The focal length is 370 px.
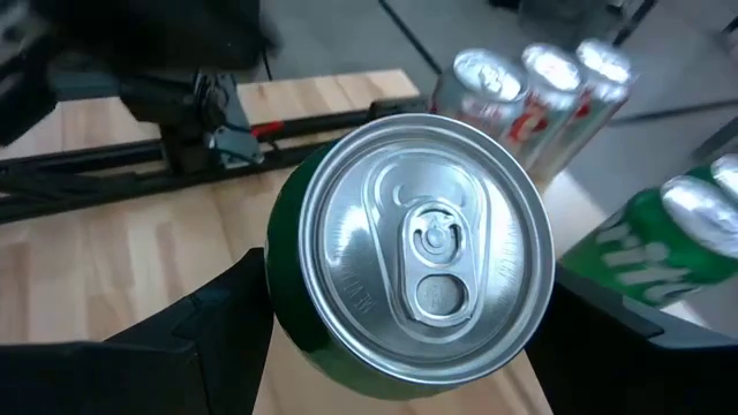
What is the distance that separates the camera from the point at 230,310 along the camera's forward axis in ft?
0.232

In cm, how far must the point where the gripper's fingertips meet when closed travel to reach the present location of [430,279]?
3.8

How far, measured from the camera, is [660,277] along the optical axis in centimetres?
22.2

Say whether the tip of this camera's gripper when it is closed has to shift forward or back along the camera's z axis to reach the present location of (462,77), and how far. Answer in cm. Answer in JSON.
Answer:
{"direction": "forward", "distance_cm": 13.9}

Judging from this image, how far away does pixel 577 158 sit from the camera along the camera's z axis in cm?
202.2

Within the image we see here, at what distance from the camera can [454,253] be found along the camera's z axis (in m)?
0.073

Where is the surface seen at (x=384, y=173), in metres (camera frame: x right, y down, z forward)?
(0.004, -0.006, 0.074)

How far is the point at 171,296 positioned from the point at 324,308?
0.383 meters

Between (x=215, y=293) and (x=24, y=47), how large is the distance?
0.149 meters

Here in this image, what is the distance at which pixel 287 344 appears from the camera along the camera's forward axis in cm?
38.1

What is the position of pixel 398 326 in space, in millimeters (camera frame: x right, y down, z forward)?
(6, 23, 68)

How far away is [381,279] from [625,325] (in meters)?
0.042

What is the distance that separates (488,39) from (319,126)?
2.477m

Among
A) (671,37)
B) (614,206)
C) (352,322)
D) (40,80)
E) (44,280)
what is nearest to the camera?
(352,322)

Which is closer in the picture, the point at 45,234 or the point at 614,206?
the point at 45,234

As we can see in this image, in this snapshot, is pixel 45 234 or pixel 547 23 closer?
pixel 45 234

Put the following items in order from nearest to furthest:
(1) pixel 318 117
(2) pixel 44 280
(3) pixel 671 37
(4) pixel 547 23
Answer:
(2) pixel 44 280 < (1) pixel 318 117 < (4) pixel 547 23 < (3) pixel 671 37

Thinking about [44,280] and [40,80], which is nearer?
[40,80]

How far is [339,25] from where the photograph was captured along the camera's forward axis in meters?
2.332

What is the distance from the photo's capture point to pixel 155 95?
35.6cm

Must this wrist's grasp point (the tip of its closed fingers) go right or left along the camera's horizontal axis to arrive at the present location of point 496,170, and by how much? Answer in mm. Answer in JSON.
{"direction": "right", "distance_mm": 18}

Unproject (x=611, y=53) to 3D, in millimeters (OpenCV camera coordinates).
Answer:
(214, -130, 323)

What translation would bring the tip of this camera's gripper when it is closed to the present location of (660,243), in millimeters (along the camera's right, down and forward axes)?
(160, 5, 105)

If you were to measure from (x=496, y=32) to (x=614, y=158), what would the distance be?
1.246m

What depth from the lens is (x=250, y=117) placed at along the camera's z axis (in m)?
0.564

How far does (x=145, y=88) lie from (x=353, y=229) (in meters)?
0.367

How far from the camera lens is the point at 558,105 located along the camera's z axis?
280 mm
